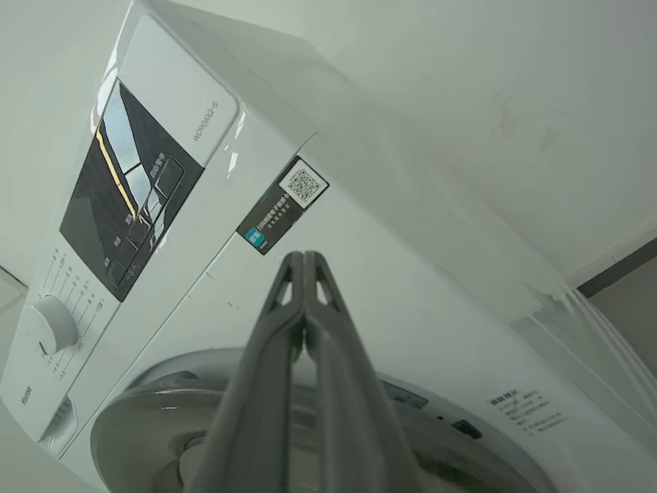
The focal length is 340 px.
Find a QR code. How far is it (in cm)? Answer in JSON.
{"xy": [304, 185], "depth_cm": 19.2}
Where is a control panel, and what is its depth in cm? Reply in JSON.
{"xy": [131, 198], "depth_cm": 23.5}
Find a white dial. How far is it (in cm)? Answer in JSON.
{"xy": [52, 324], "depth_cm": 30.7}
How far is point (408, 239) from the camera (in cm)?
19.7
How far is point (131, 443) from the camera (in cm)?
31.9
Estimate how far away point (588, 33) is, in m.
0.571
